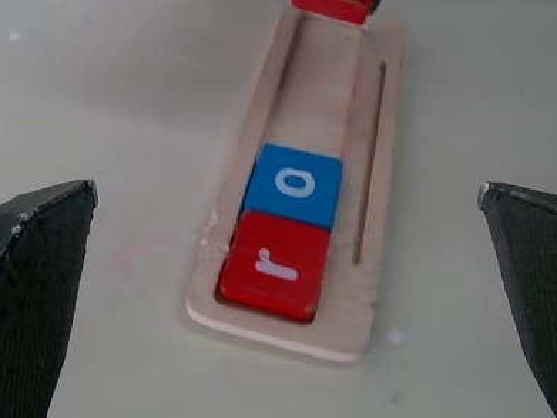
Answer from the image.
Say which is more distant from the camera: the spot at pixel [26, 121] or the spot at pixel [36, 17].

the spot at pixel [36, 17]

Depth reading at the spot at pixel [3, 211] in centimeters? Round it.

7 cm

In this picture, how far from the camera is the spot at pixel [311, 139] in centimeters? Round it.

21 cm

Could you estimate how far the spot at pixel [292, 325] is from the camera in centimeters? Round it.

17 cm

What's the range from the camera to the spot at pixel [43, 304] in centimeters? Round it.

8 cm

